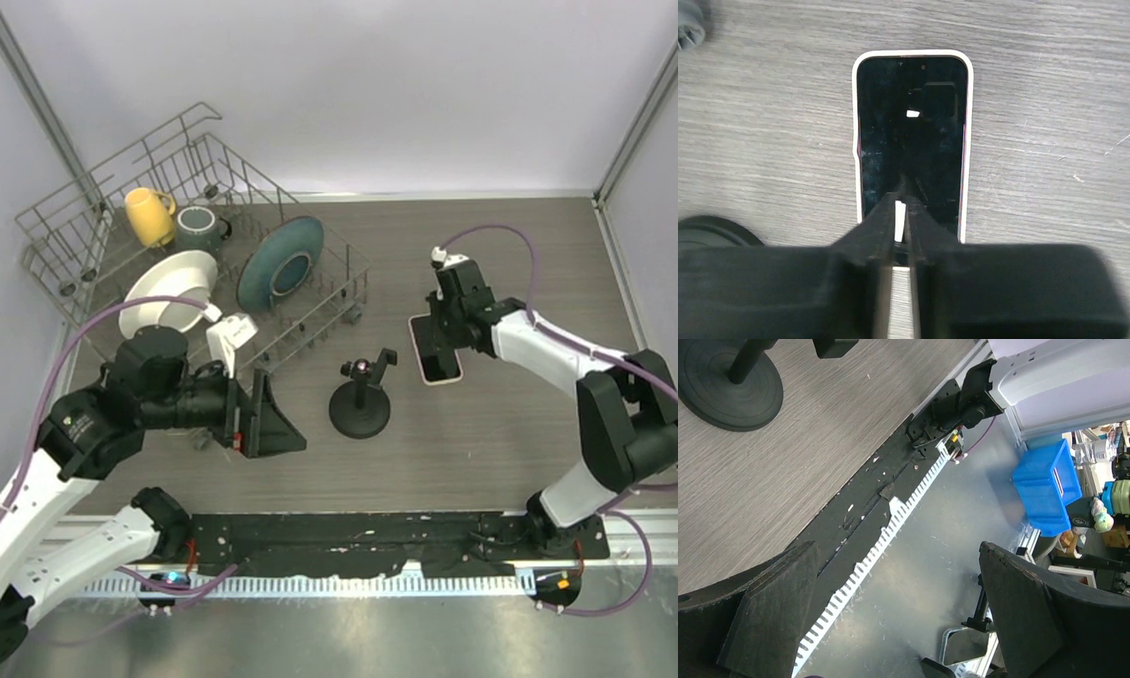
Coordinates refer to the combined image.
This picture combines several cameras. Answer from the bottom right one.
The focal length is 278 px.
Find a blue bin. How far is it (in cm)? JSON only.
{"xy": [1049, 484], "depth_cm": 71.2}
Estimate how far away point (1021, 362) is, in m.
0.392
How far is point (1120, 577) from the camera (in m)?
2.923
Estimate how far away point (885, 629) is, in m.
0.470
